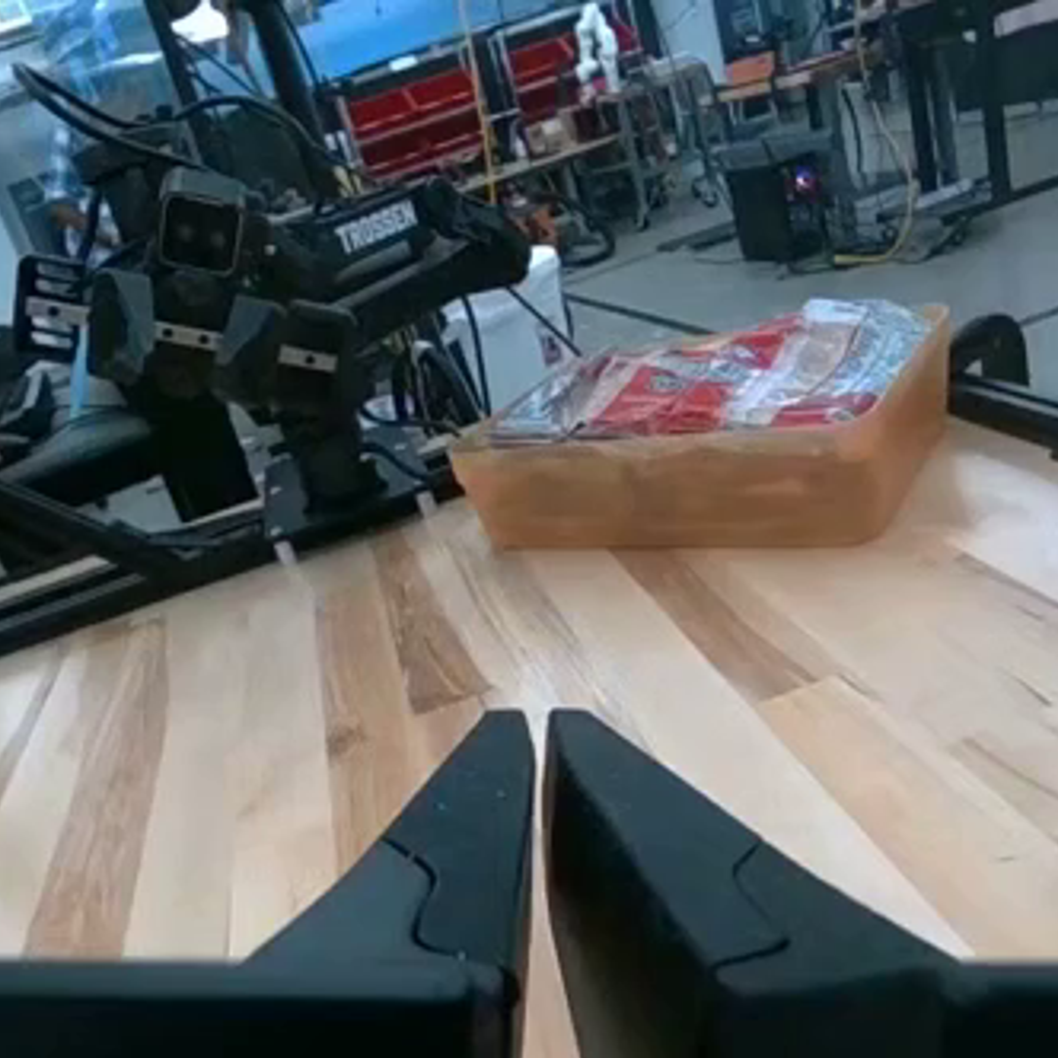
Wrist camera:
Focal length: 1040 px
length estimate for the popcorn bag @ (750, 434): 0.271 m.
